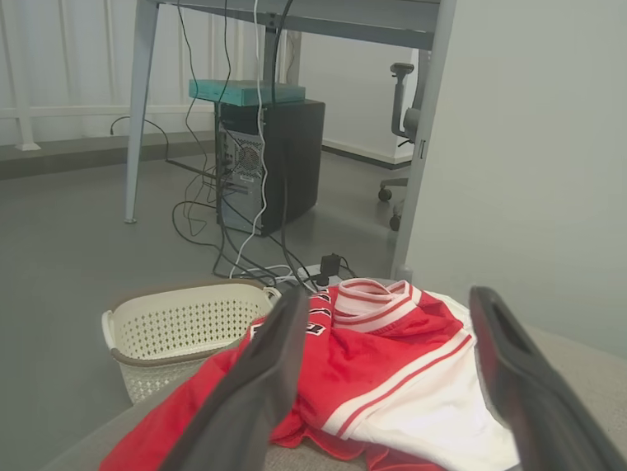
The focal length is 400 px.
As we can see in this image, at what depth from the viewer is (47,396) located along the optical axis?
793 mm

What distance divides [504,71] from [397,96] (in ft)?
5.092

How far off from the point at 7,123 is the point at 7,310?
1340mm

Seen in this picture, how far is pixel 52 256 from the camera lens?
1.306 meters

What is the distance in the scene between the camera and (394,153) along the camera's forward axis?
9.477 feet

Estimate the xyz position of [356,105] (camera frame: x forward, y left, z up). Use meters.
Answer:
(2.996, -0.310, 0.934)

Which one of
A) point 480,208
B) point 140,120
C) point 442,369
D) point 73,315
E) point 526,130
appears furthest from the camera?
point 140,120

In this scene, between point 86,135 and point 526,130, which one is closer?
point 526,130

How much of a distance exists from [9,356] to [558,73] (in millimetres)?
1131

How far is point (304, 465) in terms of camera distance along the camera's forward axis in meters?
0.253

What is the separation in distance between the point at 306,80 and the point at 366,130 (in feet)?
2.010

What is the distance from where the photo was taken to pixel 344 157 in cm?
311.7

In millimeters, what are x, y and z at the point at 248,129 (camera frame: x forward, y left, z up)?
(1420, 205, 343)

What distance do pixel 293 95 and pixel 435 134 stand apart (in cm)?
98.3

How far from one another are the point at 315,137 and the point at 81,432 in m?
1.327

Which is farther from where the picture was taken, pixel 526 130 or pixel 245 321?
pixel 245 321

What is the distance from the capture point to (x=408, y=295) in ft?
1.081

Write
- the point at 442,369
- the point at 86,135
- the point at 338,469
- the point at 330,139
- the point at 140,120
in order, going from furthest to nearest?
the point at 330,139, the point at 86,135, the point at 140,120, the point at 442,369, the point at 338,469

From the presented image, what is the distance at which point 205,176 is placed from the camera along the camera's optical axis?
86.81 inches

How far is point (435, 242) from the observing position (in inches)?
31.02

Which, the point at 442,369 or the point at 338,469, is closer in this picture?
the point at 338,469

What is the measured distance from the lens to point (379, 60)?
2805 millimetres

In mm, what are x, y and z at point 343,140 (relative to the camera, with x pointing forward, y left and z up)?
(3138, -233, 710)
